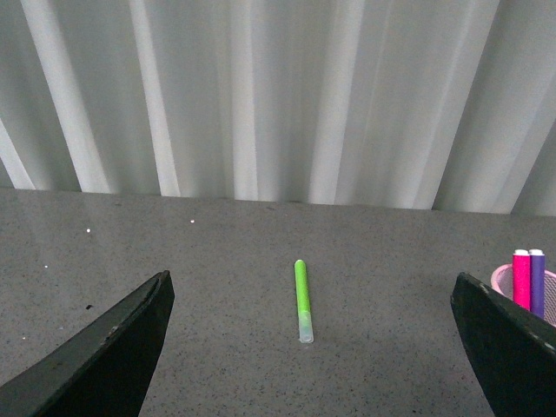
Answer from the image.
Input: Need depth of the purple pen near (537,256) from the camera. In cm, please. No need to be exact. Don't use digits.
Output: thirty-seven centimetres
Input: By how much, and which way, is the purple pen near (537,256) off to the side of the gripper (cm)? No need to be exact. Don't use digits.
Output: right by twenty-seven centimetres
